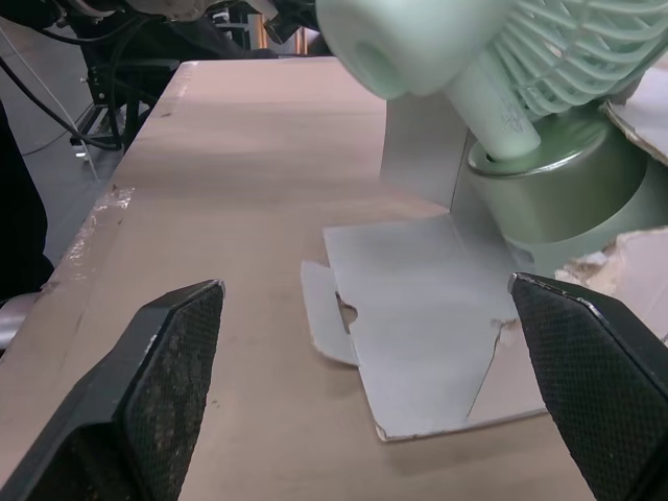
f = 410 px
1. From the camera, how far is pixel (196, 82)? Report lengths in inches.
Roughly 20.5 inches.
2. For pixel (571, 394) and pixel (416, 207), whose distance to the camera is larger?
Looks like pixel (416, 207).
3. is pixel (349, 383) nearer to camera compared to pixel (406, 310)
Yes
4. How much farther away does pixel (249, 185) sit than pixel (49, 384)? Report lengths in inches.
5.5 inches, approximately.
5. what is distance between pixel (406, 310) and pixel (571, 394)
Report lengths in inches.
roughly 5.4 inches
